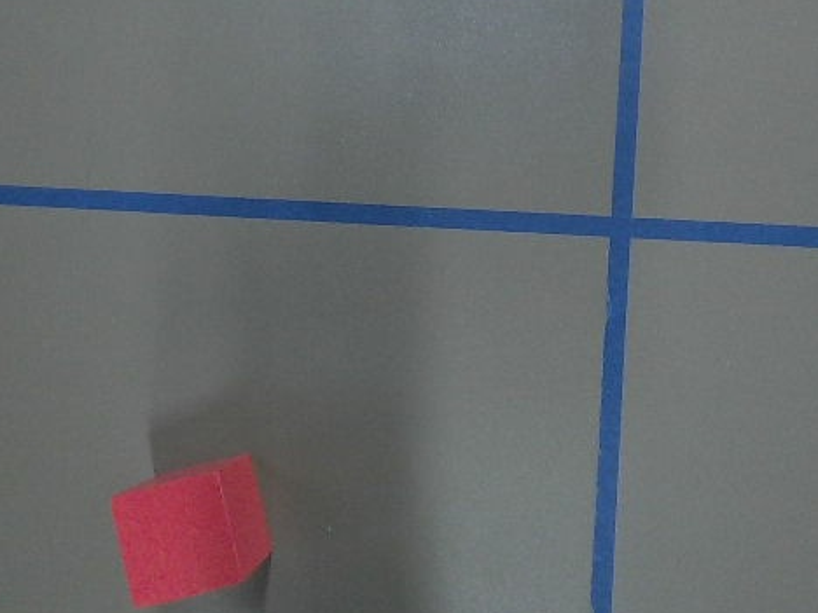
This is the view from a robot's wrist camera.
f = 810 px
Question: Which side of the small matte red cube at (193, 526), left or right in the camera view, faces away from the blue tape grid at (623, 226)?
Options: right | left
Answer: left

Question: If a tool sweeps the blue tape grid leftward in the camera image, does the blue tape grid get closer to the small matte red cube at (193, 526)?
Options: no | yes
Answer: yes

